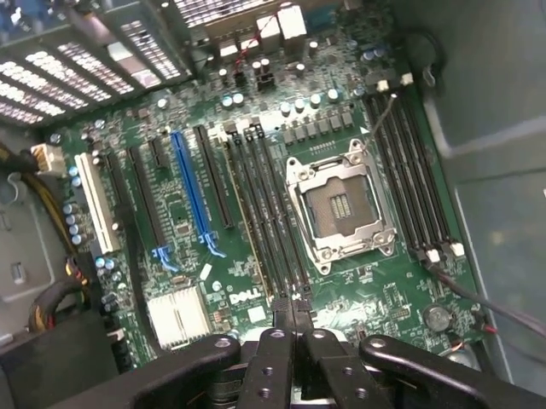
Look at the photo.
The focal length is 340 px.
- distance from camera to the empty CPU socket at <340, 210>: 11.3 inches
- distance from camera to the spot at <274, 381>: 3.1 inches
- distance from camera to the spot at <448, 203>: 11.3 inches
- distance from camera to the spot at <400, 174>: 11.1 inches
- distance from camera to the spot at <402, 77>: 10.6 inches
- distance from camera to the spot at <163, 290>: 11.5 inches
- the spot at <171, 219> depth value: 11.5 inches
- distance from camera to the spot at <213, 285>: 11.4 inches
